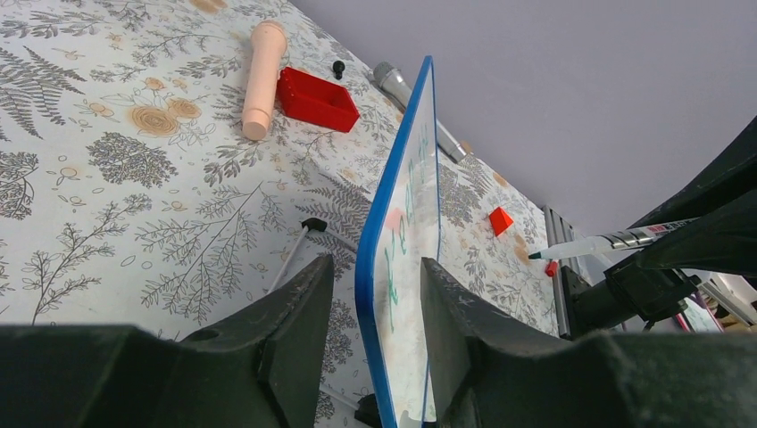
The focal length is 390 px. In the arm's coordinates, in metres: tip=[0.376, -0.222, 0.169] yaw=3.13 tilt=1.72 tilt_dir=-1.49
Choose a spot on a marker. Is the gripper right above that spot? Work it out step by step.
Marker: at (635, 238)
Where the gripper would land: (374, 266)
Offset right in the picture ~ 0.133 m
Offset up in the picture ~ 0.049 m
Picture right, in the arm's axes = (cos(yaw), sin(yaw)) = (cos(3.13), sin(3.13)) = (-1.000, 0.012)
Picture up, in the arm's axes = (-sin(yaw), cos(yaw)) = (-0.012, -1.000)
Move = offset right * picture right + offset up * picture up = 0.133 * (-1.000, 0.012) + 0.049 * (-0.012, -1.000) = (-0.134, -0.047) m
New position = tip + move = (0.376, -0.222) + (-0.134, -0.047) = (0.242, -0.269) m
Distance to move = sqrt((-0.134)**2 + (-0.047)**2) = 0.142 m
Lined up (within 0.02 m)? 0.142 >= 0.02, so no
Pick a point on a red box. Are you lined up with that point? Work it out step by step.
Red box: at (327, 111)
Where the gripper would land: (374, 266)
Offset right in the picture ~ -0.002 m
Offset up in the picture ~ 0.368 m
Picture right, in the arm's axes = (cos(yaw), sin(yaw)) = (cos(3.13), sin(3.13)) = (-1.000, 0.012)
Picture up, in the arm's axes = (-sin(yaw), cos(yaw)) = (-0.012, -1.000)
Move = offset right * picture right + offset up * picture up = -0.002 * (-1.000, 0.012) + 0.368 * (-0.012, -1.000) = (-0.002, -0.368) m
New position = tip + move = (0.376, -0.222) + (-0.002, -0.368) = (0.374, -0.590) m
Distance to move = sqrt((-0.002)**2 + (-0.368)**2) = 0.368 m
Lined up (within 0.02 m)? 0.368 >= 0.02, so no
